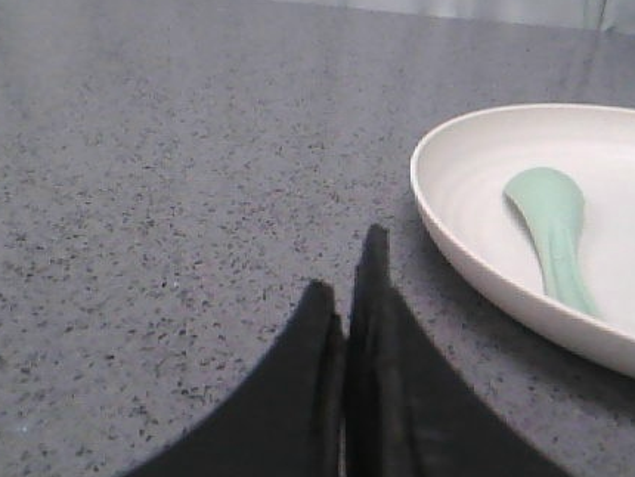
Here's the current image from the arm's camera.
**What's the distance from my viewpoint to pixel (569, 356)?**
The camera is 25.3 centimetres from pixel (569, 356).

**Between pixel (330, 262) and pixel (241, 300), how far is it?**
My estimate is 4.5 centimetres.

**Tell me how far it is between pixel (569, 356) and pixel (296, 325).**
Straight line: 17.3 centimetres.

